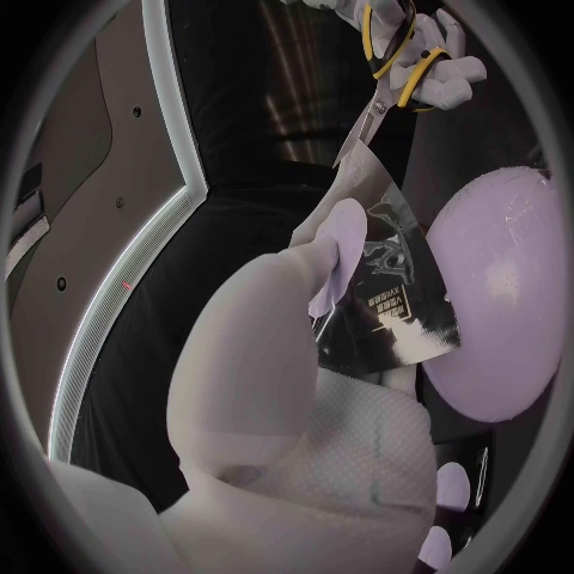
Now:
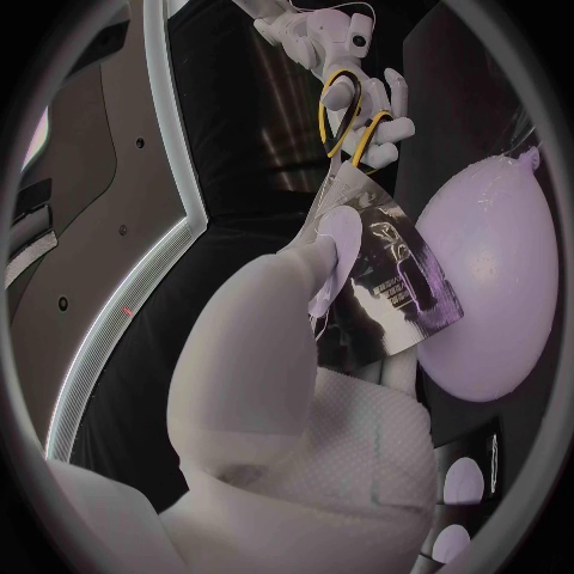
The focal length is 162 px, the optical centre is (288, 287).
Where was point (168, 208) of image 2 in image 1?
[166, 177]
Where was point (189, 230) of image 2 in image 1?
[188, 200]
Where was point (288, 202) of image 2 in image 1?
[292, 173]
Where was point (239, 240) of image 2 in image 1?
[240, 211]
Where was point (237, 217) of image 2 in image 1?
[238, 186]
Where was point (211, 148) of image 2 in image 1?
[211, 115]
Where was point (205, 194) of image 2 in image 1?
[205, 162]
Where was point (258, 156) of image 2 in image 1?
[262, 123]
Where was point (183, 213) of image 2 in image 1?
[182, 182]
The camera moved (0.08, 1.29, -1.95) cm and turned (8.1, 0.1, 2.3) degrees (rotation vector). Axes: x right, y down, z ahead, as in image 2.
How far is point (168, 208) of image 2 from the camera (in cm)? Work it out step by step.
Same point in image 1: (166, 177)
Lens distortion: too large to triangulate
Estimated depth ≈ 113.8 cm
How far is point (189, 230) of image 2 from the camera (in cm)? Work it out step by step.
Same point in image 1: (188, 200)
Lens distortion: too large to triangulate
Estimated depth ≈ 139.6 cm
